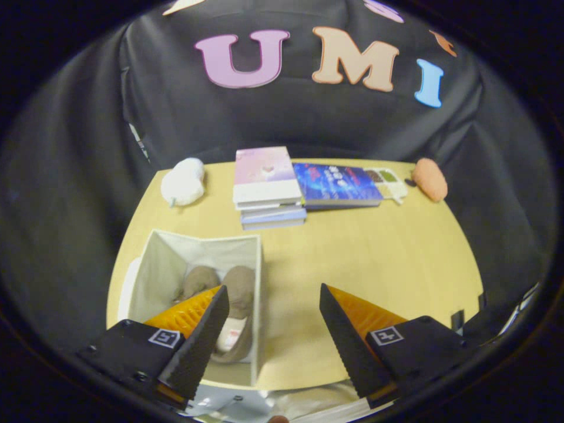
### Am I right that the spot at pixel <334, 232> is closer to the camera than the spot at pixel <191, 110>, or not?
Yes

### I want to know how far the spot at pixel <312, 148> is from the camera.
I'd say 80.2 cm.

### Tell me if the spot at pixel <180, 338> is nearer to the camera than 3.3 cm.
No

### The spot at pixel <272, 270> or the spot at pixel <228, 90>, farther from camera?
The spot at pixel <228, 90> is further away.

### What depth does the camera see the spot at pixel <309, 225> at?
Its depth is about 50.0 cm.

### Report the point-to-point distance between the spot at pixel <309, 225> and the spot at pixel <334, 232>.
Somewhere around 6.9 cm.

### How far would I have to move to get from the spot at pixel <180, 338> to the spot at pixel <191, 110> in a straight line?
They're about 81.5 cm apart.

